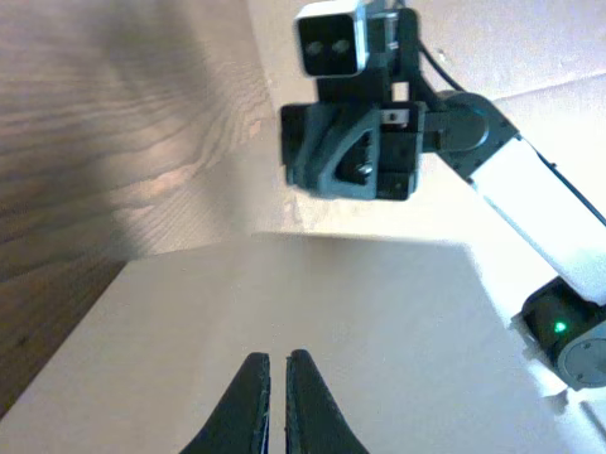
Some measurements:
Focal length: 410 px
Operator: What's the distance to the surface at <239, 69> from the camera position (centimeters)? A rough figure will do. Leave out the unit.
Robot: 71
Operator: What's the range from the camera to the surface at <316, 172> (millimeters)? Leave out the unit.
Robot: 243
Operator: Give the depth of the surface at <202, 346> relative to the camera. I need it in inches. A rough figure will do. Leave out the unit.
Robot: 7
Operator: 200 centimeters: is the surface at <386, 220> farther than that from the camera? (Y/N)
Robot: N
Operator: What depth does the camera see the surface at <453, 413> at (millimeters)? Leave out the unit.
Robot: 121
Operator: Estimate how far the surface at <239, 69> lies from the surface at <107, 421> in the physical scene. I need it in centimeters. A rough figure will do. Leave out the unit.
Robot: 67
